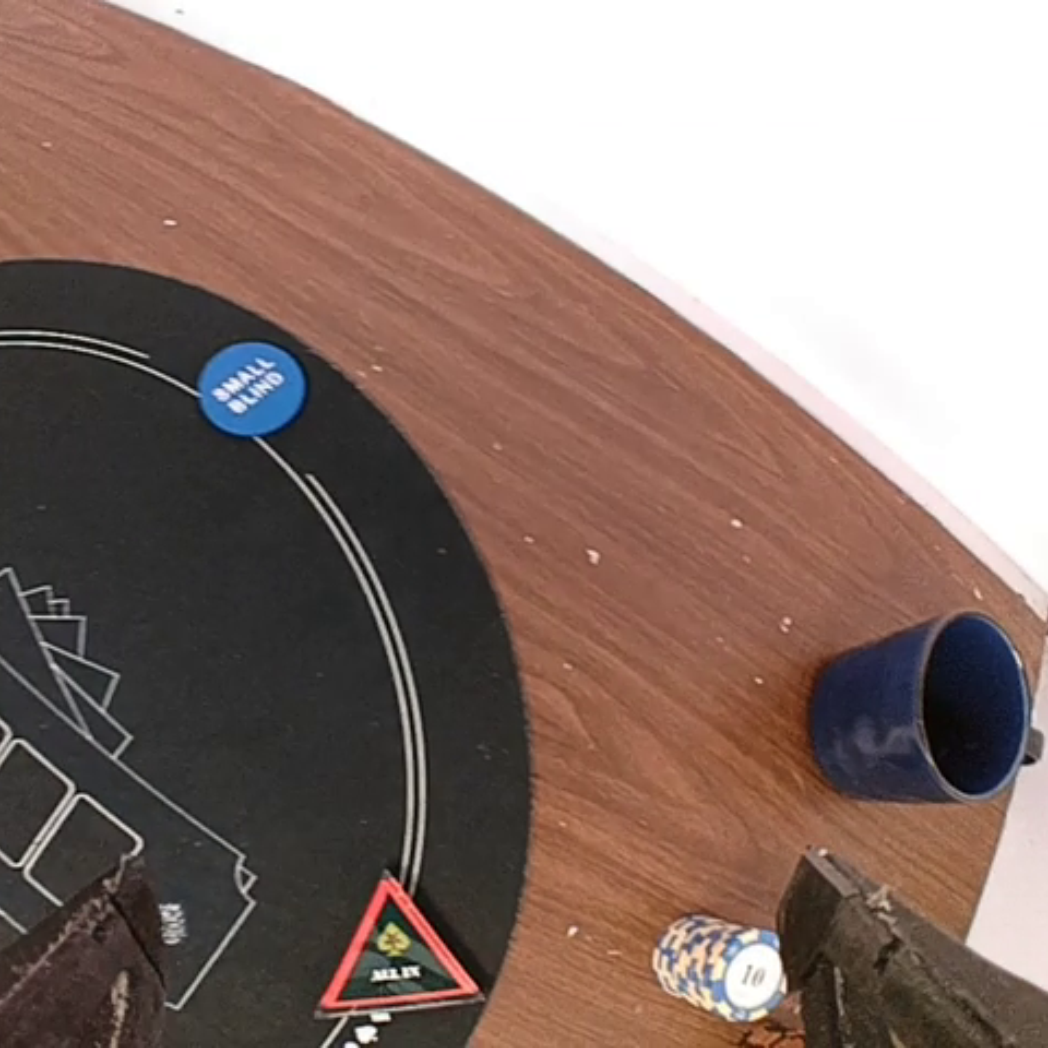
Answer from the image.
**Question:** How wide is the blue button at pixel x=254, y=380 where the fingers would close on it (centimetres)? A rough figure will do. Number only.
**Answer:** 5

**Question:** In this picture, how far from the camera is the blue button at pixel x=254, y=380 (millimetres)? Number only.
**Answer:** 331

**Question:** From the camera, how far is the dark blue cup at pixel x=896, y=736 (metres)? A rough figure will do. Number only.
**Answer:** 0.27

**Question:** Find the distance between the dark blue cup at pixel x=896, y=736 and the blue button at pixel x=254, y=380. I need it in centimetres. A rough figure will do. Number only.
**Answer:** 33

